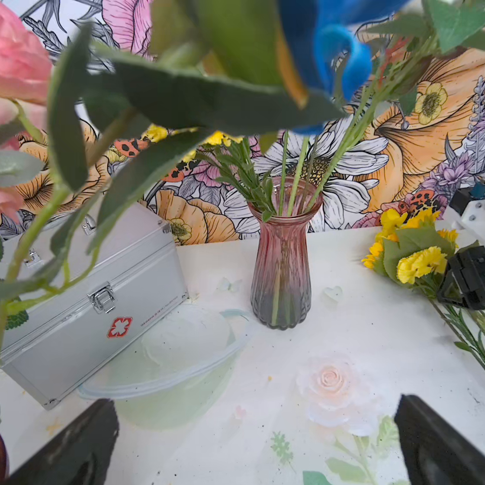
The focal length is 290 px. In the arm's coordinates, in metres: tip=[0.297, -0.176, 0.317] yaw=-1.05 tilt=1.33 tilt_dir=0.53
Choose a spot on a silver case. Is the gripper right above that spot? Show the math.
Silver case: pixel (96, 288)
Spot straight below the gripper: below the picture
Gap right in the picture ≈ -0.222 m
Gap up in the picture ≈ 0.220 m
Picture right, in the arm's axes = (cos(yaw), sin(yaw)) = (cos(-1.05), sin(-1.05)) = (0.498, -0.867)
Picture up, in the arm's axes = (-sin(yaw), cos(yaw)) = (0.867, 0.498)
Move = gap right × picture right + gap up × picture up = -0.222 × (0.498, -0.867) + 0.220 × (0.867, 0.498) = (0.080, 0.302) m
Goal = tip + move = (0.297, -0.176) + (0.080, 0.302) = (0.377, 0.126) m
Length of the move = √(0.080² + 0.302²) = 0.312 m
Lined up (within 0.02 m)? 0.312 ≥ 0.02, so no
